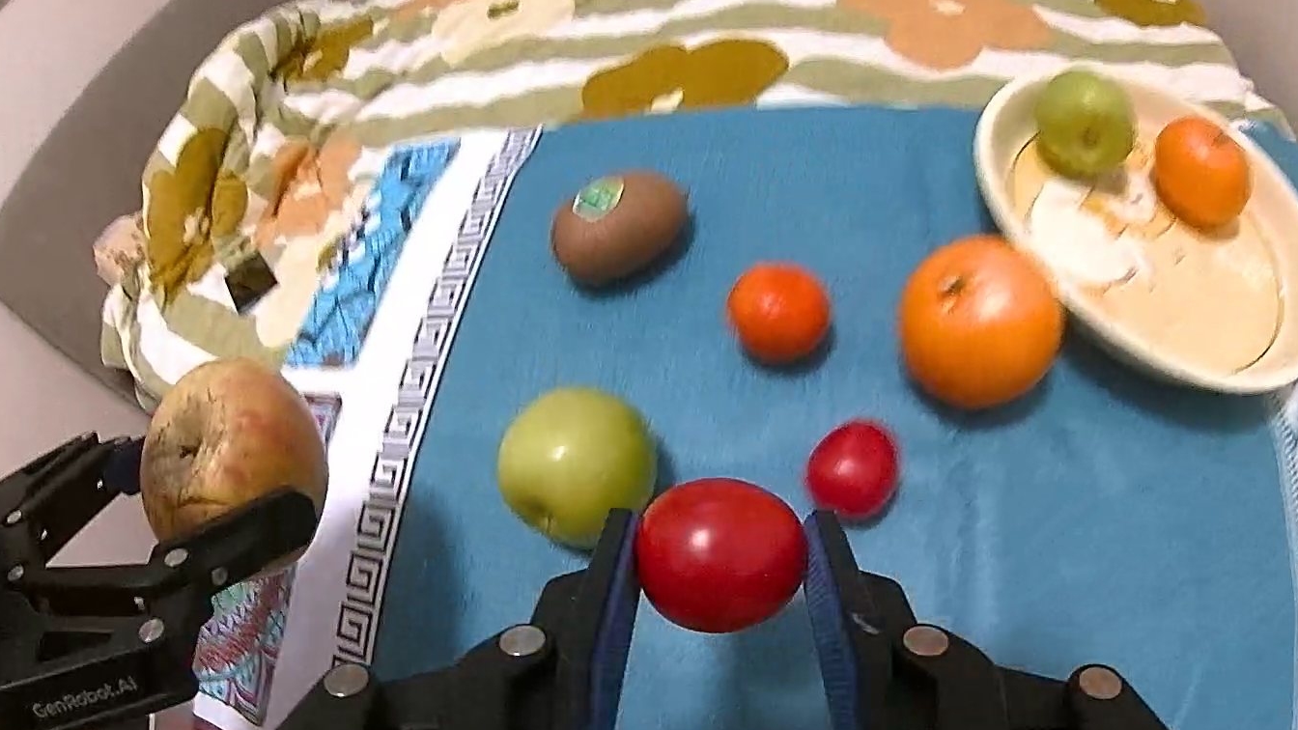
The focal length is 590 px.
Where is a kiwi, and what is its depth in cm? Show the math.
Pixel: (620, 227)
Edge pixels: (554, 255), (687, 194)
Size in the image = √((687 - 554)² + (255 - 194)²) = 146 px
Physical size ≈ 6.6 cm
Distance = focal length · physical size / size in the image = 590 · 6.6 / 146 = 26.7 cm
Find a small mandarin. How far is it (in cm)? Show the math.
Pixel: (779, 311)
Edge pixels: (760, 264), (799, 361)
Size in the image = √((799 - 760)² + (361 - 264)²) = 105 px
Physical size ≈ 3.9 cm
Distance = focal length · physical size / size in the image = 590 · 3.9 / 105 = 21.9 cm
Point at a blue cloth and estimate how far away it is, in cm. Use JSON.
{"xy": [1055, 541], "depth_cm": 18.1}
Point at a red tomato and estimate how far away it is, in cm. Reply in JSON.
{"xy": [721, 569], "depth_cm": 10.3}
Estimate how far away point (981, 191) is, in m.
0.26
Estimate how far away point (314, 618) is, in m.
0.21
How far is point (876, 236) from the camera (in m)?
0.26
